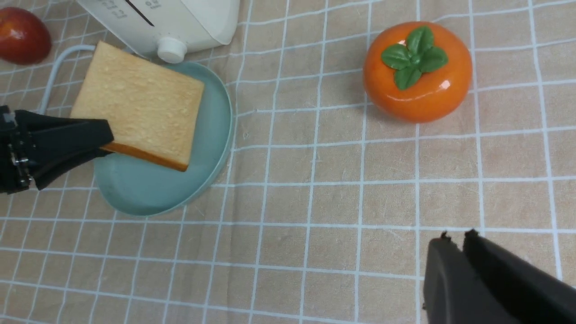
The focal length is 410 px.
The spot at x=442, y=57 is 5.8 cm above the table.
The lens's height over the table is 34.2 cm.
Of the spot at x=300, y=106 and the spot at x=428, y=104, the spot at x=428, y=104 is higher.
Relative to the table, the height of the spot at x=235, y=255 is 0.0 cm.
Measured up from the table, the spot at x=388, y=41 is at 5.8 cm.
